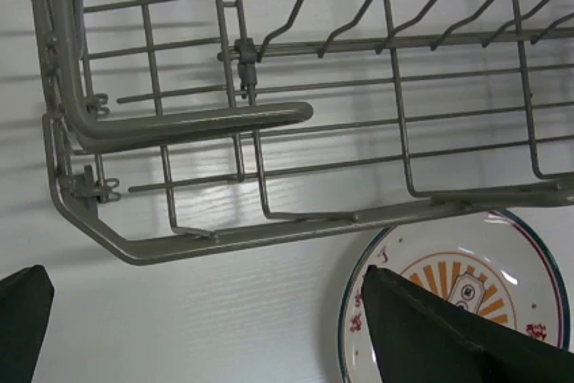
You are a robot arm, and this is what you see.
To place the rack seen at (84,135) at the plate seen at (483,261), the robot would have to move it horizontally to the right in the image.
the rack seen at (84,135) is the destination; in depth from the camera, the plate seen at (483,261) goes closer
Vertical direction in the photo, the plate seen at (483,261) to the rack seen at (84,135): up.
